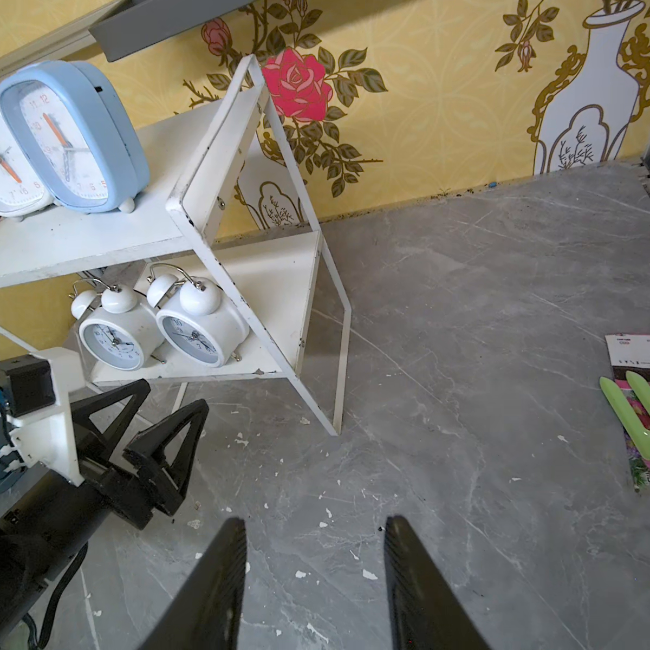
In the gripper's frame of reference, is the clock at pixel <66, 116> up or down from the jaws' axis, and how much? up 9.7cm
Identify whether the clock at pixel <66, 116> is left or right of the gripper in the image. left
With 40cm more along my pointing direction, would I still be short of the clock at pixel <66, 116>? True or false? false
